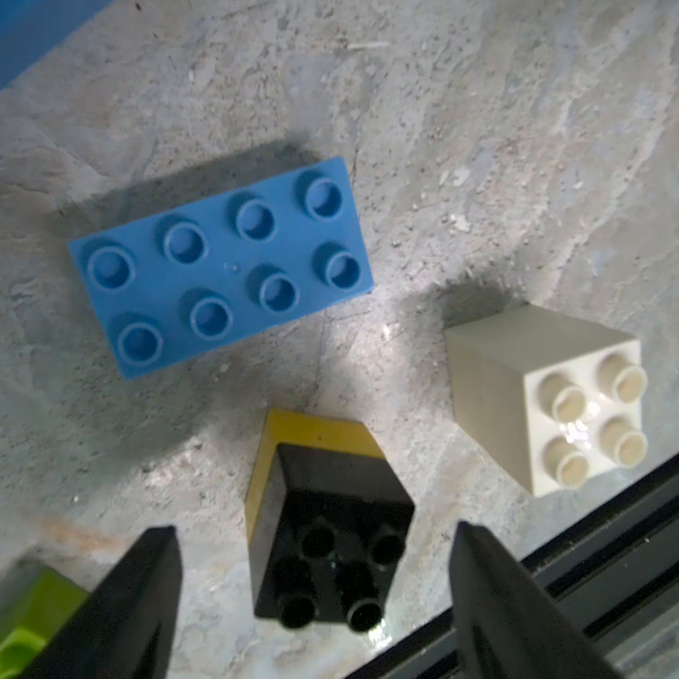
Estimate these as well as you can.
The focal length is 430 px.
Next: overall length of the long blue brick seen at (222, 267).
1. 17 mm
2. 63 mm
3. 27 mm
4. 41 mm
2
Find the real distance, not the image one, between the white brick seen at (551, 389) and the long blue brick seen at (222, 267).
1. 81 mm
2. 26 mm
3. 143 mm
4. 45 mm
1
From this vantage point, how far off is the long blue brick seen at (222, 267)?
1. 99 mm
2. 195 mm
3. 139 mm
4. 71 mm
1
